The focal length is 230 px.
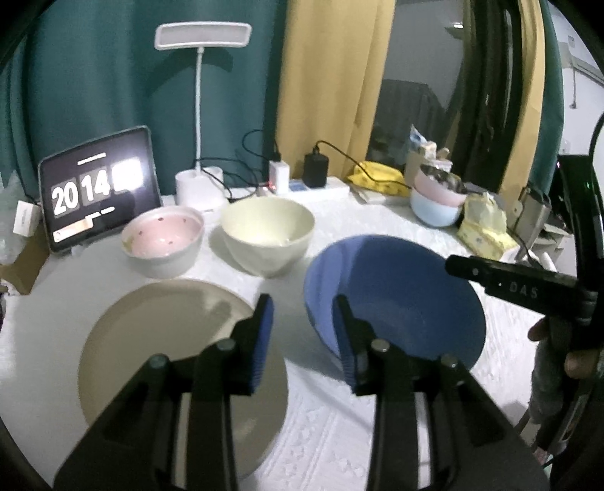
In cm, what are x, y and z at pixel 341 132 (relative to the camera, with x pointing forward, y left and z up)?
(45.6, -9.0, 24.2)

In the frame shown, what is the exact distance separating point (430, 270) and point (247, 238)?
243 millimetres

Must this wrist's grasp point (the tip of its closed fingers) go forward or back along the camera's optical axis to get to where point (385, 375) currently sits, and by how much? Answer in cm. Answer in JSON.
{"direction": "back", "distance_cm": 7.1}

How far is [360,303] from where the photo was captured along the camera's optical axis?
0.236 metres

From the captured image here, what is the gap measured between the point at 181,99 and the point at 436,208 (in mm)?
509

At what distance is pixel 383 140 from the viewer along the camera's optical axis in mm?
831

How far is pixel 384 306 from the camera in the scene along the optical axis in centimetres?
23.4

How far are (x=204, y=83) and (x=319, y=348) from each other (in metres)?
0.437

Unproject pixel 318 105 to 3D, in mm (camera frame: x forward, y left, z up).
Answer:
(400, -37, 273)

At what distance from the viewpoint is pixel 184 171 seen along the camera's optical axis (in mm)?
383

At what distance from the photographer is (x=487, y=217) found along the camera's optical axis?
32.4cm

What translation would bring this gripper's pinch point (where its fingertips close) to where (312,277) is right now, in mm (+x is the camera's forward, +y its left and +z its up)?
(55, -10, 8)

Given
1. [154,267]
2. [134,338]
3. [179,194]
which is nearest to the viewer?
[134,338]

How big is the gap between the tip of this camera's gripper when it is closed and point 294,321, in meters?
0.118

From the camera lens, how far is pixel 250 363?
0.235ft

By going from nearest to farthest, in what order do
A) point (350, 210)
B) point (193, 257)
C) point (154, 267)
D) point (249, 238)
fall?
1. point (154, 267)
2. point (193, 257)
3. point (249, 238)
4. point (350, 210)

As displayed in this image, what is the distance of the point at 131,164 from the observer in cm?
31.5

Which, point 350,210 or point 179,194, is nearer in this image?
point 179,194

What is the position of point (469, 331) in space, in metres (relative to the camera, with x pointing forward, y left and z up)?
(0.154, -0.151, -0.078)

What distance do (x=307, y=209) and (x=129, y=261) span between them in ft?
0.889

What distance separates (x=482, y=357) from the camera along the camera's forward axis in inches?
7.51

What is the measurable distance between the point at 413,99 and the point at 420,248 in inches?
41.46

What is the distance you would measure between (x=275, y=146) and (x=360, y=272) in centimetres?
33.5

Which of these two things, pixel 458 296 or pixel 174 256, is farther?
pixel 174 256

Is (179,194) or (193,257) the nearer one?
(193,257)

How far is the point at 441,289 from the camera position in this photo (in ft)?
0.675

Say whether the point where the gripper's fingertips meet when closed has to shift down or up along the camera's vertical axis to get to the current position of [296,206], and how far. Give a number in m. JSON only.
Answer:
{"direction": "up", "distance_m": 0.086}
